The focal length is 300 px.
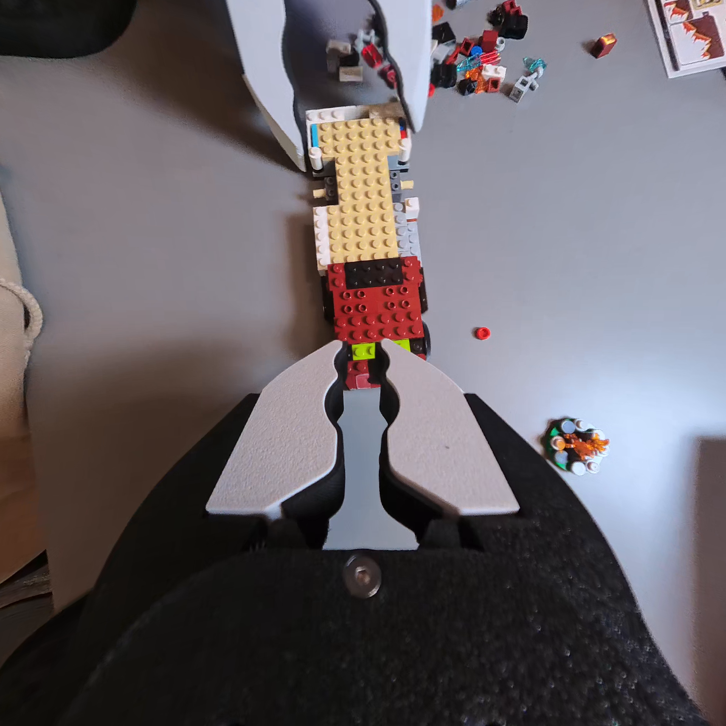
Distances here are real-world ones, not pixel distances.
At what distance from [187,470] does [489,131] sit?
0.266m

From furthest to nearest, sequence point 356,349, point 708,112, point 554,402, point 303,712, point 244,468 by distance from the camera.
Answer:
point 708,112
point 554,402
point 356,349
point 244,468
point 303,712

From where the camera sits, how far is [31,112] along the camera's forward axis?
0.218m

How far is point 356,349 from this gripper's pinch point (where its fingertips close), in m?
0.022

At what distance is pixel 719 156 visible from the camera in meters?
0.205

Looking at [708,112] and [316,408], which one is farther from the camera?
[708,112]

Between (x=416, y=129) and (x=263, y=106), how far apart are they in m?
0.092

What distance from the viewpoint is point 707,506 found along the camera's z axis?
179mm

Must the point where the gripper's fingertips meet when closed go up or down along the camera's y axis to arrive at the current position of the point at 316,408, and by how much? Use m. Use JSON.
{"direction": "down", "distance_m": 0.022}

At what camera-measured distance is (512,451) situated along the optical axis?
0.076 metres

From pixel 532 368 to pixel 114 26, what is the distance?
0.378 metres

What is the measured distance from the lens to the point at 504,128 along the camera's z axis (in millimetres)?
211

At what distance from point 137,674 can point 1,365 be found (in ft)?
0.778

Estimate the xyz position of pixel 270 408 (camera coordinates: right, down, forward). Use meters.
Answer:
(-0.027, 0.013, 0.089)

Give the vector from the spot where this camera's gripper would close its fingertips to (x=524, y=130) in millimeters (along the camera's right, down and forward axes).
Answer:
(112, -152, 66)

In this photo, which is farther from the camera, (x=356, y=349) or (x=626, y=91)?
(x=626, y=91)

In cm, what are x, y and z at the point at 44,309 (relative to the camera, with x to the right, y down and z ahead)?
(-21.0, -3.5, 20.0)

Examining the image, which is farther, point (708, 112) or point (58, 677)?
point (708, 112)

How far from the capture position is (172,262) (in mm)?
203

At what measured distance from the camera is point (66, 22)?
209 millimetres

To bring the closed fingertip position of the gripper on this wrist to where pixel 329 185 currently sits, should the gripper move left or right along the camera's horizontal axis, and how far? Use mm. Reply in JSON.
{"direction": "left", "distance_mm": 21}

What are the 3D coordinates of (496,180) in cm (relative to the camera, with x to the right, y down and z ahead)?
(9.1, -12.3, 20.6)

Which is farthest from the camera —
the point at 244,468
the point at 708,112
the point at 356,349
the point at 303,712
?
the point at 708,112

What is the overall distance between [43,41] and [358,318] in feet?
0.993

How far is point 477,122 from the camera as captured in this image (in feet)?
0.695

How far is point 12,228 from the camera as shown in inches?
8.18

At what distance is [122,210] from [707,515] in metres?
0.415
